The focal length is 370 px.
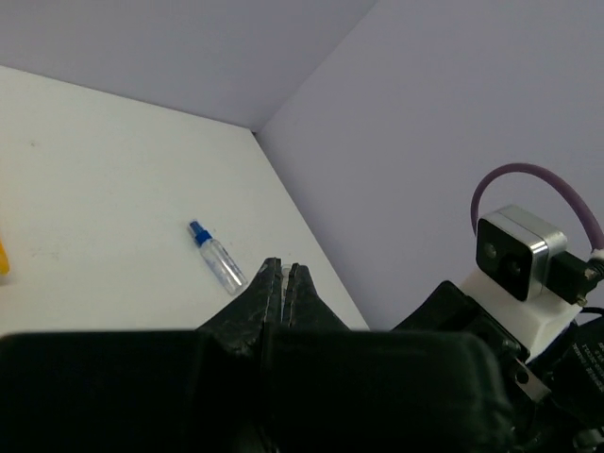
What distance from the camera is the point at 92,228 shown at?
46.7cm

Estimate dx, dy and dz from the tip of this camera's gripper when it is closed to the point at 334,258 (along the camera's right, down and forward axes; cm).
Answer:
(8.3, 5.0, 73.3)

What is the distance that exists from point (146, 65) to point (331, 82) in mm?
412

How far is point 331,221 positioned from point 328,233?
30 millimetres

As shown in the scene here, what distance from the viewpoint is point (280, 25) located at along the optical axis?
2.339 feet

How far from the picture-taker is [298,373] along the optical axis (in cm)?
3.6

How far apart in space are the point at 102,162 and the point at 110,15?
21.4 cm

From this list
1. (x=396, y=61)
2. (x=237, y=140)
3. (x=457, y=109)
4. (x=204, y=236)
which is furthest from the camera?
(x=237, y=140)

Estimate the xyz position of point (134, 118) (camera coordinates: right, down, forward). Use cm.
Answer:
(-29.8, -19.8, 65.5)

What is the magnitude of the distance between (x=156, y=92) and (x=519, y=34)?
0.671m

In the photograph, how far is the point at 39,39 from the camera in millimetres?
511

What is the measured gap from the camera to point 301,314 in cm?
9.1

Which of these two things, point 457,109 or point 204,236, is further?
point 457,109

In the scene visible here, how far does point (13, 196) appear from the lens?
42.0cm

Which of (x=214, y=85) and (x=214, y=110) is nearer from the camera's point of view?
(x=214, y=85)

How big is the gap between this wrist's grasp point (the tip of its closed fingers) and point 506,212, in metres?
0.142

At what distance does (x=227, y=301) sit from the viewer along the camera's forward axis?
1.828 ft

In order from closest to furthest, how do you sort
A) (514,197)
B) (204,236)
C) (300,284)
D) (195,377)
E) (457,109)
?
1. (195,377)
2. (300,284)
3. (204,236)
4. (514,197)
5. (457,109)

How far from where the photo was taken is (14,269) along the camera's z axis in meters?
0.376

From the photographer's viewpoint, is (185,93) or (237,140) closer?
(185,93)

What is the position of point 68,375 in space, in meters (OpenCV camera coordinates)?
(-0.020, 0.012, 0.031)

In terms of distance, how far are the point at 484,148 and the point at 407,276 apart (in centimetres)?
29.5

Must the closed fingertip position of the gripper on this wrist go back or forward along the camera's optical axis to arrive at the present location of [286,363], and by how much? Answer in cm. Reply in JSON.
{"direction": "back", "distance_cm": 11.1}

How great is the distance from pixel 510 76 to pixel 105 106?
712 millimetres

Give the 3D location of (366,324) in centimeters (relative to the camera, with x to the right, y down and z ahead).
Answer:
(14.7, 21.4, 84.2)

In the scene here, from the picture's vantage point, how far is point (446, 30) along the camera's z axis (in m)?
0.719

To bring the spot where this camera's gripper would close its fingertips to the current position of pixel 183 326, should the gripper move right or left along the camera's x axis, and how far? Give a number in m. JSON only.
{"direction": "left", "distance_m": 0.147}
